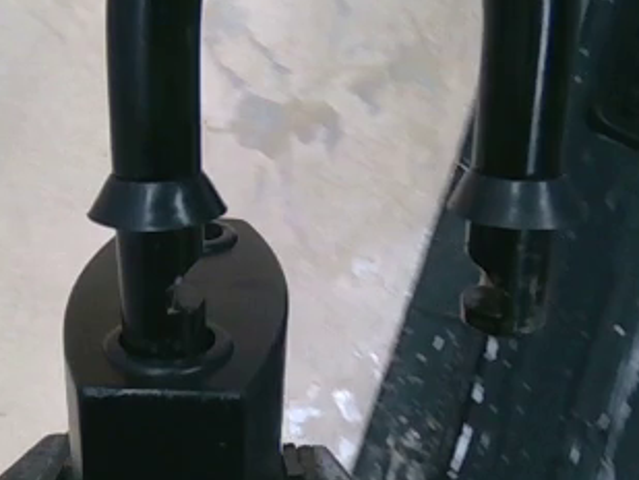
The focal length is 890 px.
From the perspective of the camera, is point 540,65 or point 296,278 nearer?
point 540,65

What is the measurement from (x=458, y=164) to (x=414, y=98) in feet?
0.115

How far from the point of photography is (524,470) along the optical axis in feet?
1.201

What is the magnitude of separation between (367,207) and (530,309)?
29.8 cm

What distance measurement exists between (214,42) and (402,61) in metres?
0.085

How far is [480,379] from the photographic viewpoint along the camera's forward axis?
375mm

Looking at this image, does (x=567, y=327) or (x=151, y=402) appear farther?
(x=567, y=327)

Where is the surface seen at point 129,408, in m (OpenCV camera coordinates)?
(-0.019, 0.017, 0.087)

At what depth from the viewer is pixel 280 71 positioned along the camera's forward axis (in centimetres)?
39.3

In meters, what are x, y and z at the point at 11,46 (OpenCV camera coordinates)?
(-0.128, -0.080, 0.363)

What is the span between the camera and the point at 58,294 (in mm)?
340

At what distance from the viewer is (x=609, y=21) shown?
1.428 ft

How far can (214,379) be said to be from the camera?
0.090m

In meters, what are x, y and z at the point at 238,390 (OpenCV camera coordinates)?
(-0.008, 0.015, 0.089)

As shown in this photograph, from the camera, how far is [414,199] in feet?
1.290

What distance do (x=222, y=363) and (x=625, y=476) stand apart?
1.066 feet

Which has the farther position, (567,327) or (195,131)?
(567,327)

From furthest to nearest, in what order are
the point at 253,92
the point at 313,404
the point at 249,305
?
1. the point at 253,92
2. the point at 313,404
3. the point at 249,305

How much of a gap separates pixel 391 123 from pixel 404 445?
0.140m

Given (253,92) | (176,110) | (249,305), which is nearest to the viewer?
(176,110)

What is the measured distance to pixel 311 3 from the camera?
0.406 metres

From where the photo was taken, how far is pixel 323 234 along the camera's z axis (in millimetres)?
377

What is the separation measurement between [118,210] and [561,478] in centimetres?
32.6
